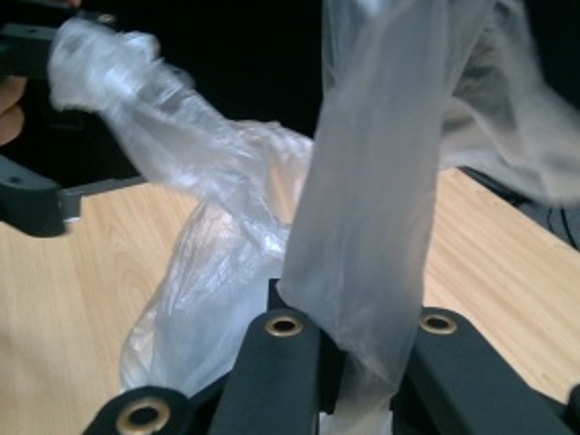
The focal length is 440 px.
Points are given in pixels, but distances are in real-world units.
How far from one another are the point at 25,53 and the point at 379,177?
0.190 m

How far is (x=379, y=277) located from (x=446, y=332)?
0.015 m

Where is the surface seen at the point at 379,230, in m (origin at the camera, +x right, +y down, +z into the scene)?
(0.014, 0.002, 0.068)

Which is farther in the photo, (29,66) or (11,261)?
(11,261)

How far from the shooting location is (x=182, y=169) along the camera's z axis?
7.71 inches

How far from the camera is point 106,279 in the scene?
43.6 centimetres

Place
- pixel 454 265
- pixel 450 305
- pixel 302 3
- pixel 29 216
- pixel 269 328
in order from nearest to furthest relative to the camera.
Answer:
pixel 269 328 < pixel 29 216 < pixel 450 305 < pixel 454 265 < pixel 302 3

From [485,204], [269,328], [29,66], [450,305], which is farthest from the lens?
[485,204]

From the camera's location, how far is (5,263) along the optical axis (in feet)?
1.462

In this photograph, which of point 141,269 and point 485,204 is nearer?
point 141,269

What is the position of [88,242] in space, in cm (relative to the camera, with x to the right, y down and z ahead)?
(-21.5, 2.7, 47.5)

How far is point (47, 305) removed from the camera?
0.407 m

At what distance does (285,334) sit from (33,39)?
18.6 cm

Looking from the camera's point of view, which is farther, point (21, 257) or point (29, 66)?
point (21, 257)

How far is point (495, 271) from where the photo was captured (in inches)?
18.76

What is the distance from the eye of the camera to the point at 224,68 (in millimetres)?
1272

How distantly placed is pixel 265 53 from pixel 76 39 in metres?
1.191

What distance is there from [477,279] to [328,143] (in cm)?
44.4

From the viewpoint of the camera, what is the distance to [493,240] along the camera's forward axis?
1.690 ft

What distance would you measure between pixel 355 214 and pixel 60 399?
357 mm

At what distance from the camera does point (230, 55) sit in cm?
126.3

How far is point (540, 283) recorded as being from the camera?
0.466 m

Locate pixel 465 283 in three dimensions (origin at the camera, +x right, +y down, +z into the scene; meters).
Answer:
(0.184, 0.069, 0.459)
